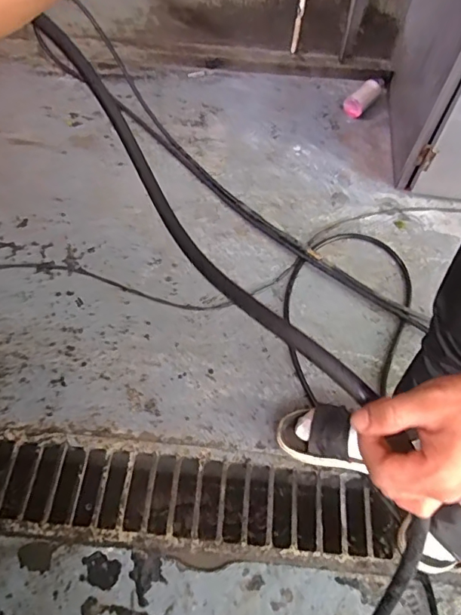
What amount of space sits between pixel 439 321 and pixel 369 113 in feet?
3.429

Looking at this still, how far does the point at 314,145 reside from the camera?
1512 mm

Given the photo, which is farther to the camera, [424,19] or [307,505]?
[424,19]

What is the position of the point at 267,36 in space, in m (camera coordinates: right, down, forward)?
(0.118, -0.869, 1.590)

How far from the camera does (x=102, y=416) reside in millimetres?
1075

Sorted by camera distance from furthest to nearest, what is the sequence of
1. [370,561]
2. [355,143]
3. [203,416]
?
[355,143]
[203,416]
[370,561]

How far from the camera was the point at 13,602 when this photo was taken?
897 millimetres

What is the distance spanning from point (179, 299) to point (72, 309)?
10.25 inches

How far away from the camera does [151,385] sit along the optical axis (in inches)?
44.15

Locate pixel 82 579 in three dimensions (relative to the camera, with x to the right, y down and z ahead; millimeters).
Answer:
(-274, 504, 919)

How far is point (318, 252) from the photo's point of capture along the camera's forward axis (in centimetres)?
131.3

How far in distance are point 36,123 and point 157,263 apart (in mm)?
604

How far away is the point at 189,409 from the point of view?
109.3cm

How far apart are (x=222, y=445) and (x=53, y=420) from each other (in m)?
0.367

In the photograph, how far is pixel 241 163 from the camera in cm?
147.7

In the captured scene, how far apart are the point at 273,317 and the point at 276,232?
97.3 centimetres

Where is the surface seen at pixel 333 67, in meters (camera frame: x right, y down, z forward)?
(0.338, -0.790, 1.633)

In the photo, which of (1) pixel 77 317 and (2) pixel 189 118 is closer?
(1) pixel 77 317

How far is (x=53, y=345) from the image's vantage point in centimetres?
115.9

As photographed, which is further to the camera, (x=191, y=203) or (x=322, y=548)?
(x=191, y=203)

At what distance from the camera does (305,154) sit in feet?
4.940

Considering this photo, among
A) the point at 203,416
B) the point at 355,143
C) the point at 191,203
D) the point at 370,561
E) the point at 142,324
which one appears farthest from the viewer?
the point at 355,143

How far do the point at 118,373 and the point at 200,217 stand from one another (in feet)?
1.630
